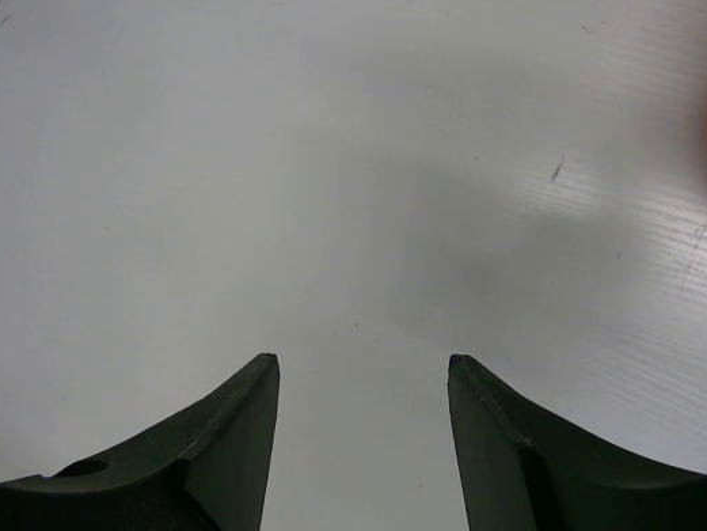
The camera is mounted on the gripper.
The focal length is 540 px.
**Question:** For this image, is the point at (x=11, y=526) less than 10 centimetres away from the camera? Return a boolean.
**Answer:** True

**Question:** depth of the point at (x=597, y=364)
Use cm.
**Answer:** 29.5 centimetres.

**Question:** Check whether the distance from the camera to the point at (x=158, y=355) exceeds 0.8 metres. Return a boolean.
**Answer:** False

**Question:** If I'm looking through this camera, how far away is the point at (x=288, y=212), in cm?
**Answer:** 36.9 centimetres.

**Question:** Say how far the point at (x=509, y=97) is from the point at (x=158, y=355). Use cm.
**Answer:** 32.9 centimetres.

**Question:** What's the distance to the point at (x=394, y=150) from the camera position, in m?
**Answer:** 0.332 metres.

